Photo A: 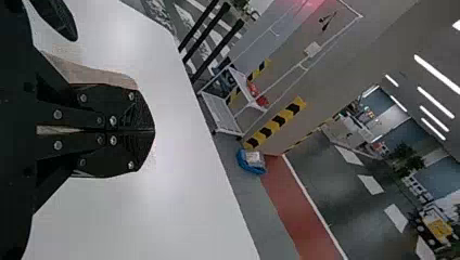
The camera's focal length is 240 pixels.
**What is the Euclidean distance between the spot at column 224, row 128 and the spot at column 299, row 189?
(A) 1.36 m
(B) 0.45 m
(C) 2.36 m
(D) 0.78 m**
A

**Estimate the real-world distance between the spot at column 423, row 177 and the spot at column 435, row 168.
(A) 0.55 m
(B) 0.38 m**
A

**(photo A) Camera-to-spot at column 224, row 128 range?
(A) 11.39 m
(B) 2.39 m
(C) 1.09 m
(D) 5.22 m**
B

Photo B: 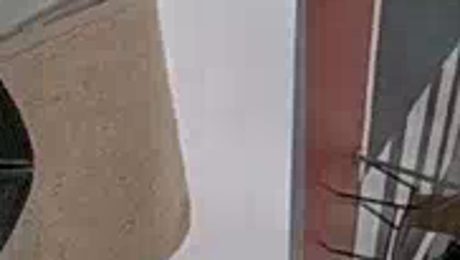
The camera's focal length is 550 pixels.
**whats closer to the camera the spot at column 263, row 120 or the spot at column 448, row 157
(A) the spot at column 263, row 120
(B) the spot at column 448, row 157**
A

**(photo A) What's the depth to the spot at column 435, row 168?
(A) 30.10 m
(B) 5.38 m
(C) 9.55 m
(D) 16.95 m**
C

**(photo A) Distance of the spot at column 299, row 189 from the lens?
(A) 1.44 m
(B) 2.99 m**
B

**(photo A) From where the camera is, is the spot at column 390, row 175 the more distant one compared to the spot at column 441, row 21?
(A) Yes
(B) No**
A

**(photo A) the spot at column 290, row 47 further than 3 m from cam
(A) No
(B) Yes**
A

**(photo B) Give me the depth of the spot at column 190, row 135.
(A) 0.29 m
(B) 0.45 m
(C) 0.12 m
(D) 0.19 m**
B

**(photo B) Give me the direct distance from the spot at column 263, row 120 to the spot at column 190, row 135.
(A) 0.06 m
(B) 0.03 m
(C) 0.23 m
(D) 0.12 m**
D

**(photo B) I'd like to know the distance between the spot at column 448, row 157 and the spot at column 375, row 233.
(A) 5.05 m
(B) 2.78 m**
B

